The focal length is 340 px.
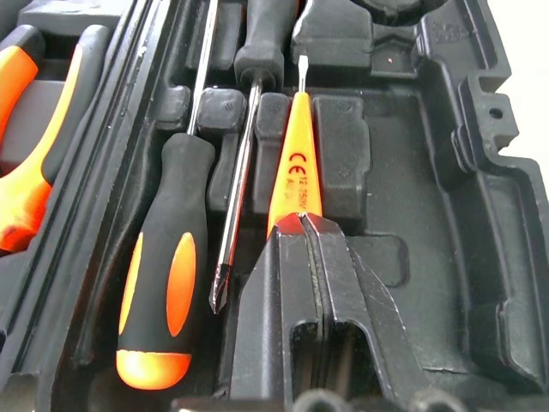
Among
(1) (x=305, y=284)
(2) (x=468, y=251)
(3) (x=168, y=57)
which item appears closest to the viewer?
(1) (x=305, y=284)

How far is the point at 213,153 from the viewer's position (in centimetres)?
12.6

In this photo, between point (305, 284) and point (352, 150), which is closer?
point (305, 284)

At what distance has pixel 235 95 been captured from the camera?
13.1 centimetres

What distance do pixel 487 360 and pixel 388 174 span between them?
0.233 feet

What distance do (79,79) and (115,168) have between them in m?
0.047

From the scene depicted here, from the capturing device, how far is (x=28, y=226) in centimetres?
11.0

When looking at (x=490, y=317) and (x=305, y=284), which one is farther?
(x=490, y=317)

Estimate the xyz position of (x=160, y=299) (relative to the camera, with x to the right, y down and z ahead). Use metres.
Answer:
(-0.033, 0.026, 0.096)

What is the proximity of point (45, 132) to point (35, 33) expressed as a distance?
2.21 inches

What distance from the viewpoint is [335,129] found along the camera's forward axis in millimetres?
124

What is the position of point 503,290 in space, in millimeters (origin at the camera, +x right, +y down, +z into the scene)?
(69, 25, 101)

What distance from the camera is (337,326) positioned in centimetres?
6.0

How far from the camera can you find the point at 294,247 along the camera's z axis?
0.311 feet

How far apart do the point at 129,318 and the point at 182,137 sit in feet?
0.207

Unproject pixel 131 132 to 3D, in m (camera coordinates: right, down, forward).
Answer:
(-0.051, -0.027, 0.120)

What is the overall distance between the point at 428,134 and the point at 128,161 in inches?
4.68

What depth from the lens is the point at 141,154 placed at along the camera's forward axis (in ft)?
0.398

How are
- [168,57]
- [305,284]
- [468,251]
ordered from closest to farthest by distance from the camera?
[305,284], [468,251], [168,57]

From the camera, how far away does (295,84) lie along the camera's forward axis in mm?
148

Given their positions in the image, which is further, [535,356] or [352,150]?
[352,150]

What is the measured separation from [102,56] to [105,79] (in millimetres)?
16

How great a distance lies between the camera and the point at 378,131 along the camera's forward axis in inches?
5.67
